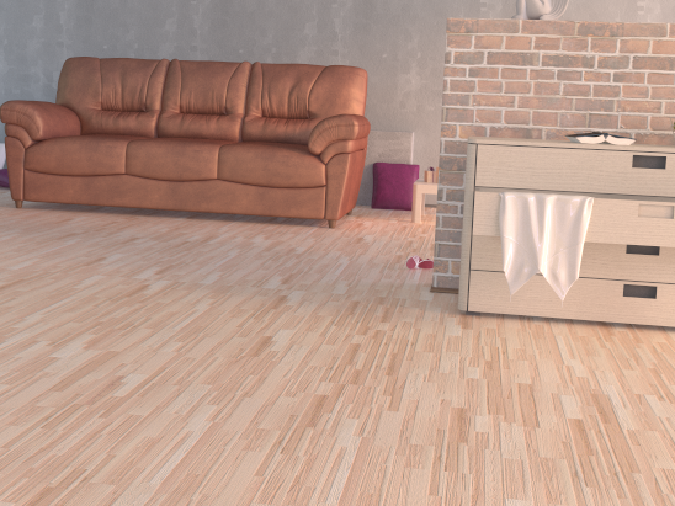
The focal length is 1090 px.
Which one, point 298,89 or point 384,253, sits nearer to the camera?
point 384,253

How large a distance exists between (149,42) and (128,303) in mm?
4683

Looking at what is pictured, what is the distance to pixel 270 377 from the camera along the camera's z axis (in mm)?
2848

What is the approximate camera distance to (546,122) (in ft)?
13.7

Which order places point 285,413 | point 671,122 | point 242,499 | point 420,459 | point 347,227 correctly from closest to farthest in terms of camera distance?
point 242,499
point 420,459
point 285,413
point 671,122
point 347,227

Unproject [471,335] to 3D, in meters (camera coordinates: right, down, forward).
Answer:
(0.42, 0.26, 3.52)

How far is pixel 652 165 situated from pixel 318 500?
7.09ft

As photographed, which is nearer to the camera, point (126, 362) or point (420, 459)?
point (420, 459)

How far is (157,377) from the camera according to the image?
109 inches

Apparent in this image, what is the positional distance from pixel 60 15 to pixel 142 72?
1.44 meters

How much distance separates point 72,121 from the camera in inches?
272

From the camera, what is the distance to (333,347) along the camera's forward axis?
3232mm

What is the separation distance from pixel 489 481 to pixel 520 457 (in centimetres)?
19

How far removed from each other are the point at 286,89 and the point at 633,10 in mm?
2514

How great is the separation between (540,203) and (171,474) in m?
1.83

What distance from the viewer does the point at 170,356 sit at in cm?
301

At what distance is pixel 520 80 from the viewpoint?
163 inches

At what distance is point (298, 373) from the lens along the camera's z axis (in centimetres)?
290

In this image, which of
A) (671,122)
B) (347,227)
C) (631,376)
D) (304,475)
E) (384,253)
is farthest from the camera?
(347,227)

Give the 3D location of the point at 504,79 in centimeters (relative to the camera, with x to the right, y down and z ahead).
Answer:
(63, -66, 416)

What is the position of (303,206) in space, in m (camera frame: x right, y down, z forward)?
(-0.20, -0.27, 6.26)

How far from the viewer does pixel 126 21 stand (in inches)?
316
